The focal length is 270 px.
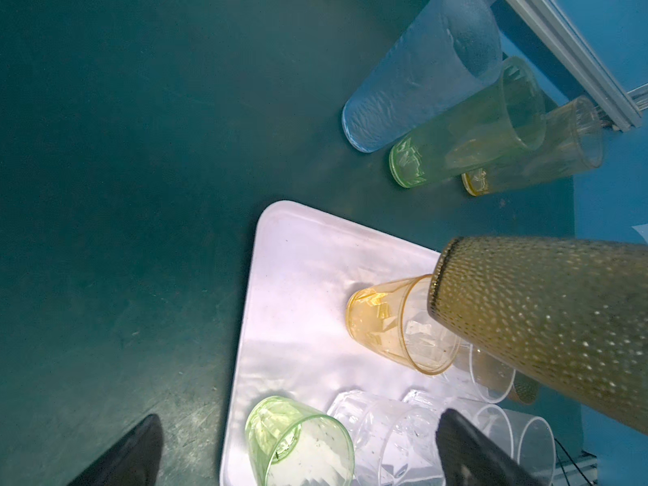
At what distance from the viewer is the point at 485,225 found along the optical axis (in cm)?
48.7

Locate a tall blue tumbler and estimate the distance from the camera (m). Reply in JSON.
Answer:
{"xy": [416, 80], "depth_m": 0.258}

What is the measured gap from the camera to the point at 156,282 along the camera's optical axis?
0.21 metres

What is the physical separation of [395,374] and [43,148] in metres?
0.39

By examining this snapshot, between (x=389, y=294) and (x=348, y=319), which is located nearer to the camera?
(x=389, y=294)

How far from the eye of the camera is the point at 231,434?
22.0cm

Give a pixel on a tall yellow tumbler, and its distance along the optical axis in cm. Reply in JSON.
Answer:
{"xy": [539, 164], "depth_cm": 38.5}

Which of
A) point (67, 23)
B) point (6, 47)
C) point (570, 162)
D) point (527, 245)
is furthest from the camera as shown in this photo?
point (570, 162)

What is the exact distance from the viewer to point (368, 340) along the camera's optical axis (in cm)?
27.0

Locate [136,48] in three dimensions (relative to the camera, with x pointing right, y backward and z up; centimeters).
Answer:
(-16.1, -23.1, 15.4)

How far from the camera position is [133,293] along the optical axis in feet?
0.66

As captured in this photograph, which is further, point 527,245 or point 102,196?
point 102,196

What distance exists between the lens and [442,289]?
166 millimetres

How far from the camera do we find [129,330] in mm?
195

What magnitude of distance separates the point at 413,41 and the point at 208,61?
185 millimetres

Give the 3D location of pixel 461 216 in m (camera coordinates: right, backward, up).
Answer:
(0.213, -0.453, 0.036)

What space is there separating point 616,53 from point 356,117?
24.04 inches

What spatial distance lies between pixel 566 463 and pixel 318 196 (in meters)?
0.69

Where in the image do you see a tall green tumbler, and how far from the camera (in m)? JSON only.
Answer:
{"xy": [467, 126], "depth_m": 0.290}

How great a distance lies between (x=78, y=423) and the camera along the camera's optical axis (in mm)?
169
